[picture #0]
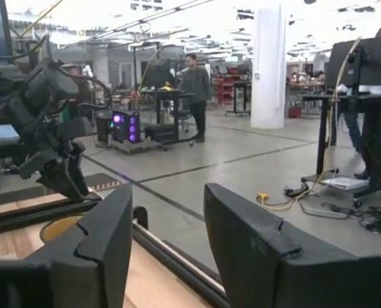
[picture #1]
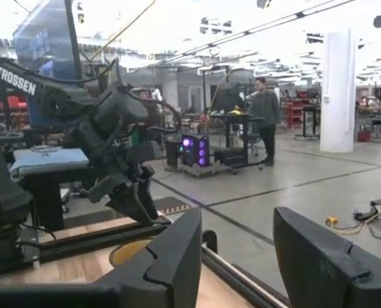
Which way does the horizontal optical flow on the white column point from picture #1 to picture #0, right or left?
Left.

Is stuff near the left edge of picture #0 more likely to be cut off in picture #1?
No.

